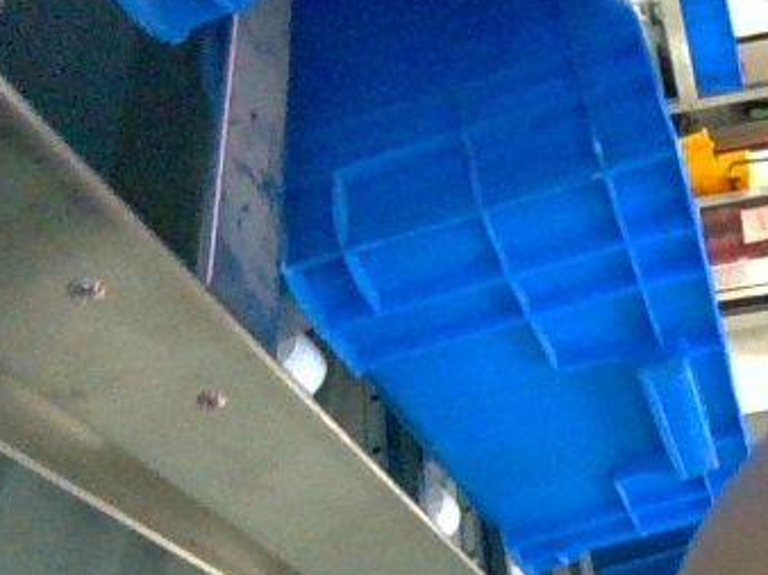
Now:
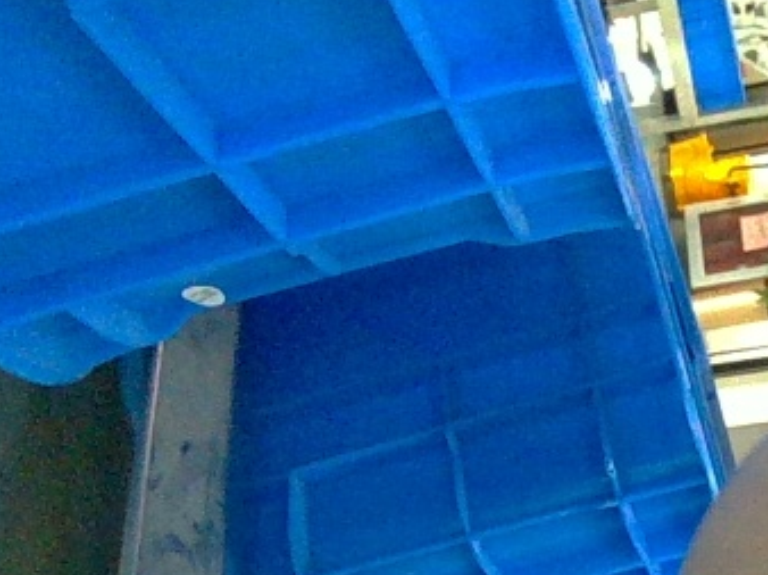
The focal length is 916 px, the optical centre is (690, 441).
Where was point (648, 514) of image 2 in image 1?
[631, 196]
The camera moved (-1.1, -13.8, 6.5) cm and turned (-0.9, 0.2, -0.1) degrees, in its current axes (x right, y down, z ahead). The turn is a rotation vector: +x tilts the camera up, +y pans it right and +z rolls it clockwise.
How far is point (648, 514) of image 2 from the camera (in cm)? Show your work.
Match in image 1: (631, 196)
Lens distortion: small
With the camera's turn undone = (631, 196) rotated by (0.9, -0.2, 0.1) degrees = (628, 180)
Shift in y = 180 - 514 = -334 px
Pixels from centre = 180 - 441 = -261 px
Depth = (focal length · move down - pixels from centre · move ahead) / shift = (916 · (-13.8) - (-261) · 6.5) / (-334) = (-12640.8 - (-1696.5)) / (-334) = -10944.3 / (-334) = 32.8 cm
